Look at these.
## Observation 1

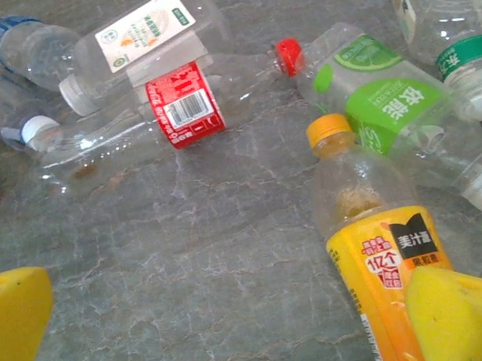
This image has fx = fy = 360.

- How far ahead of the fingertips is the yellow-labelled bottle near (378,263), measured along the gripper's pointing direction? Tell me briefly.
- I'd say 7.2 centimetres.
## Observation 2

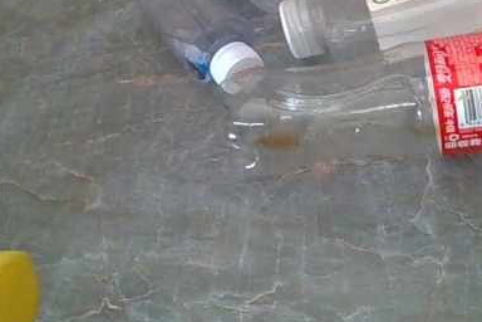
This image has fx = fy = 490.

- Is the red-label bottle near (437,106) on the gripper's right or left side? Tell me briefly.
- Right, no doubt.
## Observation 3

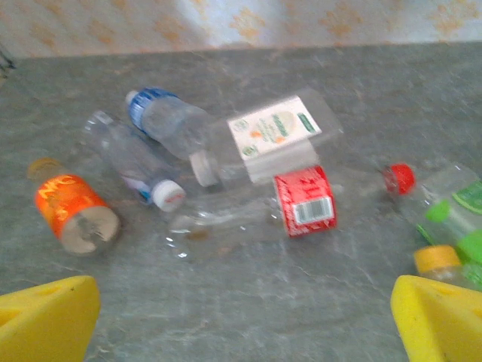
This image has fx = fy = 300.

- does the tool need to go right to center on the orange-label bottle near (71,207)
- No
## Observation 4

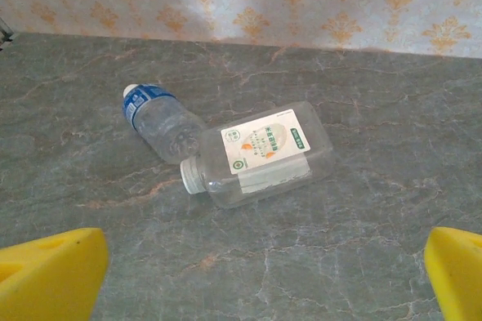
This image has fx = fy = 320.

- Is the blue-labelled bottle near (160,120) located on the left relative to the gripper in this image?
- Yes
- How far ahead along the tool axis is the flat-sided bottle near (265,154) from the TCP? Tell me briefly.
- Close to 22.1 centimetres.
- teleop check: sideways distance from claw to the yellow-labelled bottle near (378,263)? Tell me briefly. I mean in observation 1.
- Should be 7.9 centimetres to the right.
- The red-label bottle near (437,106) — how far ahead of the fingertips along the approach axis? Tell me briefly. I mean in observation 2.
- 13.7 centimetres or so.
